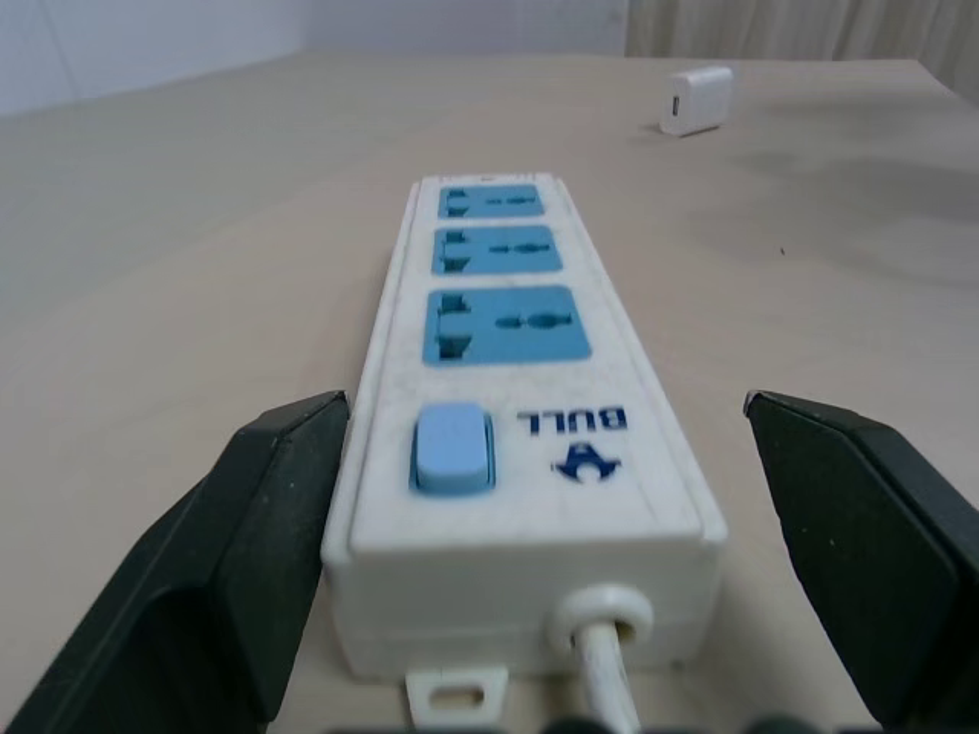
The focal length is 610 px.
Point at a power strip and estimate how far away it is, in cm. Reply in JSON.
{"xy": [522, 500], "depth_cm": 8.8}
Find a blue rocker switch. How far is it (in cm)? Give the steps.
Location: (453, 431)
Edge pixels: (415, 449), (491, 449)
Size in pixels = 491 - 415 = 76 px
Actual size ≈ 1.2 cm
Distance from the camera = focal length · actual size / size in pixels = 610 · 1.2 / 76 = 9.6 cm
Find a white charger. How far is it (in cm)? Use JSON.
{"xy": [698, 106], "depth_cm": 37.9}
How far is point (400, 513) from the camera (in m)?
0.086
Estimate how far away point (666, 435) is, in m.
0.098
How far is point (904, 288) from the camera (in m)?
0.206
